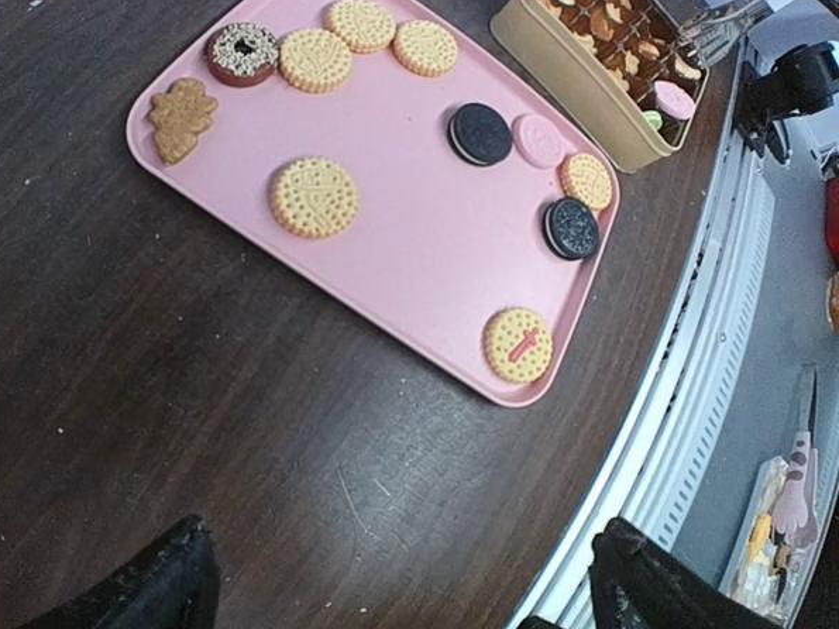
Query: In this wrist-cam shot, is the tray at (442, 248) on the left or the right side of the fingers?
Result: right
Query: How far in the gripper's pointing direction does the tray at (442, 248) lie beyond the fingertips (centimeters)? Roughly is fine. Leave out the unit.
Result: 22
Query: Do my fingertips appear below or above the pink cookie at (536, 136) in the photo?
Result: below
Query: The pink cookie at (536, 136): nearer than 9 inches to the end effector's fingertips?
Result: no
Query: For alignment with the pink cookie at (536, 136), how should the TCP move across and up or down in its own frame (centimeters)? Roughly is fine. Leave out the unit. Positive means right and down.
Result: (10, -7)
